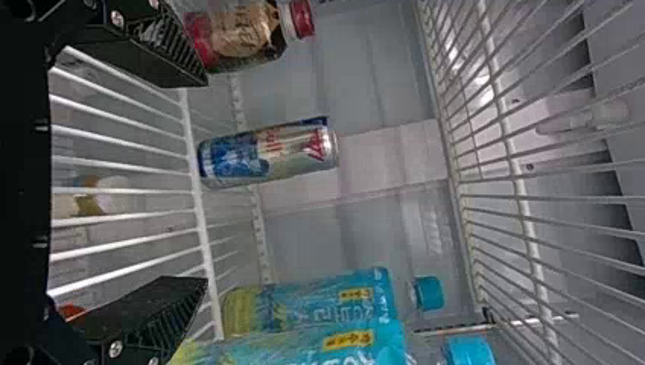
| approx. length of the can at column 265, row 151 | 13.2 centimeters |
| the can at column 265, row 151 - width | 4.9 centimeters |
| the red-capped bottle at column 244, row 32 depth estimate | 32.5 centimeters |
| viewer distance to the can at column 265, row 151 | 30.3 centimeters |
